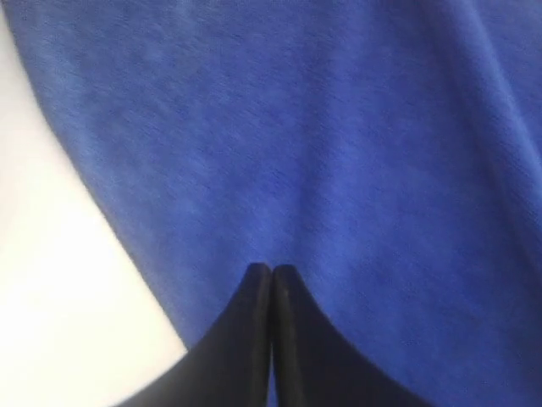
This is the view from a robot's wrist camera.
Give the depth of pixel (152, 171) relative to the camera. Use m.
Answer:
0.204
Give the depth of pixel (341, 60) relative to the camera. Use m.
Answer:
0.191
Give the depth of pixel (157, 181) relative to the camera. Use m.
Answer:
0.202
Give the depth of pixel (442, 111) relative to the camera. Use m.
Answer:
0.178
